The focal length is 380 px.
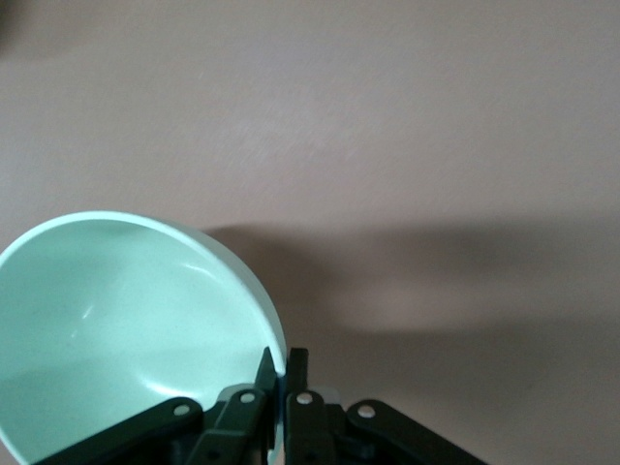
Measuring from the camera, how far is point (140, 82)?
8.60 inches

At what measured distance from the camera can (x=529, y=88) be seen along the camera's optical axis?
0.181 meters

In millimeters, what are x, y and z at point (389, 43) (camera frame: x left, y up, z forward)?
(-40, 98, 191)

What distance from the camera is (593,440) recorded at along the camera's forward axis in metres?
0.195

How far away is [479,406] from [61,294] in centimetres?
21.9

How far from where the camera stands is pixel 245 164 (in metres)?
0.212

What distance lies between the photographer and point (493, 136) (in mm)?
187

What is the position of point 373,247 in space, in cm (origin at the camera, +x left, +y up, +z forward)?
(-3.3, -0.7, 20.4)

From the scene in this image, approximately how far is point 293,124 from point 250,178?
0.126 ft

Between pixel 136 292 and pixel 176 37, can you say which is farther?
pixel 176 37

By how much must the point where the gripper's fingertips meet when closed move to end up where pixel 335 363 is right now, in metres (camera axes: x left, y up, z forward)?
(-0.024, -0.015, 0.052)

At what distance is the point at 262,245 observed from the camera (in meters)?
0.215

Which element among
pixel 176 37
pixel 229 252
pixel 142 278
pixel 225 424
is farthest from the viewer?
pixel 176 37

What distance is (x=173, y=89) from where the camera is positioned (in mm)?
215

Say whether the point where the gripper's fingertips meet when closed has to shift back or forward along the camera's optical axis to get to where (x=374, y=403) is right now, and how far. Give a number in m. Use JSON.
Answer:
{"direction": "back", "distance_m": 0.052}

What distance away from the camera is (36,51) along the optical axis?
0.228 m

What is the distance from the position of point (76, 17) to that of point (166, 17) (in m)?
0.059

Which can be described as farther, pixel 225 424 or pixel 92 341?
pixel 92 341

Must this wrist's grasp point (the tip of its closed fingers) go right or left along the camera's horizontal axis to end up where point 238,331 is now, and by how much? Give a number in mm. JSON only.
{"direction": "left", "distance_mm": 27}

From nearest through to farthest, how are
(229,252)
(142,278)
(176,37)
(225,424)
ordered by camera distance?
1. (225,424)
2. (229,252)
3. (142,278)
4. (176,37)

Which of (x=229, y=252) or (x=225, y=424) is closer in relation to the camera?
(x=225, y=424)

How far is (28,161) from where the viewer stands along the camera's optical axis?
0.238 meters

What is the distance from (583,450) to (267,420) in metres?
0.183

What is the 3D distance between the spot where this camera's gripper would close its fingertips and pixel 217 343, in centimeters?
5.0

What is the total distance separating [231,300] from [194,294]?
2.0 cm

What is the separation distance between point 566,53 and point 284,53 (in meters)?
0.139

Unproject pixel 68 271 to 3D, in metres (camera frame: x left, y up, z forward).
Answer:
(0.109, -0.017, 0.166)
